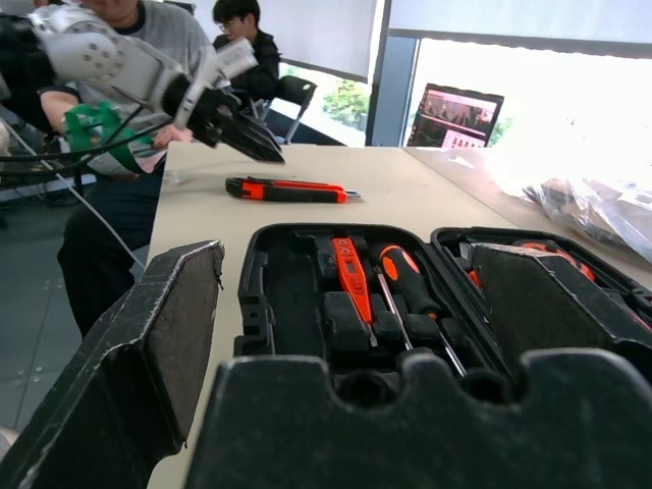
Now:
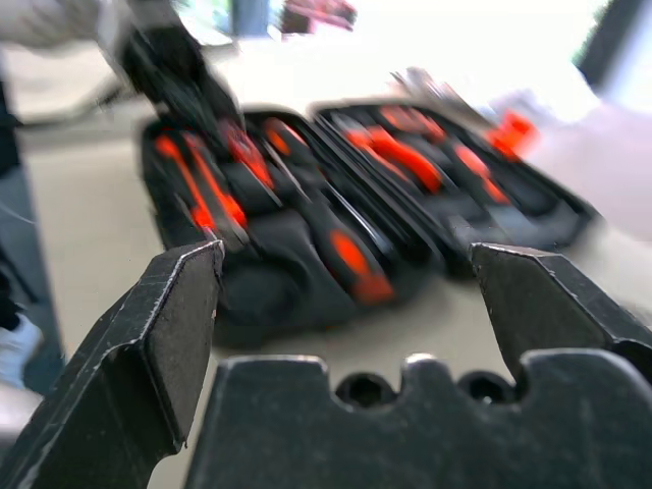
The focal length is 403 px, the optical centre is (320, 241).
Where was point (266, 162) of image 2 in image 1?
[371, 293]
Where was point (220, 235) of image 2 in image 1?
hidden
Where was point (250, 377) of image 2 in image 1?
on the gripper
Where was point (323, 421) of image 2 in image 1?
on the gripper
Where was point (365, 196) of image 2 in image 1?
[485, 359]
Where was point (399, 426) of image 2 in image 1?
on the gripper
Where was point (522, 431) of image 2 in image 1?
on the gripper
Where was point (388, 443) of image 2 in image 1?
on the gripper
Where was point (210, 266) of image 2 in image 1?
on the gripper
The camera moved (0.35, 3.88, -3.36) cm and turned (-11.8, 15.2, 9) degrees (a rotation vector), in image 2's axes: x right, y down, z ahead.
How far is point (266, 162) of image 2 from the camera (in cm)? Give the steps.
Same point in image 1: (371, 293)
Lens distortion: small
Corrected for the turn = (371, 293) rotated by (11.8, -15.2, -9) degrees = (264, 209)
Shift in y = 209 - 162 = 47 px
Pixels from centre = 209 - 241 = -32 px
Depth = (focal length · move down - pixels from centre · move ahead) / shift = (403 · 3.88 - (-32) · (-3.36)) / 47 = (1563.64 - 107.52) / 47 = 1456.12 / 47 = 31.0 cm
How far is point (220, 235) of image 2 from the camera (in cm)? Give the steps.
Same point in image 1: hidden, so can't triangulate
Estimated depth ≈ 23.8 cm
